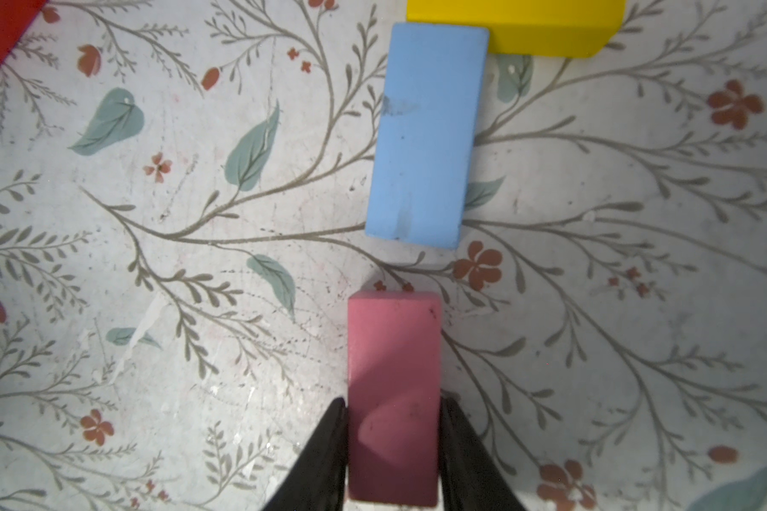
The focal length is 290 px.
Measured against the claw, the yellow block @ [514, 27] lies right.
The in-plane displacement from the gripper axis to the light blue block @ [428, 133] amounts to 0.008 m to the right and 0.079 m up.
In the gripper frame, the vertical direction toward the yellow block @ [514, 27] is up.
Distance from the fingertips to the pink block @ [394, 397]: 0.013 m.
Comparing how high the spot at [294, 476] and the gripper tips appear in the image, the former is lower.
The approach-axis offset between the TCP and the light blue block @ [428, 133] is 0.028 m.
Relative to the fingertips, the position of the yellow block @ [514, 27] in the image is higher.
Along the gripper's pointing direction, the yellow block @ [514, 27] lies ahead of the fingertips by 0.039 m.
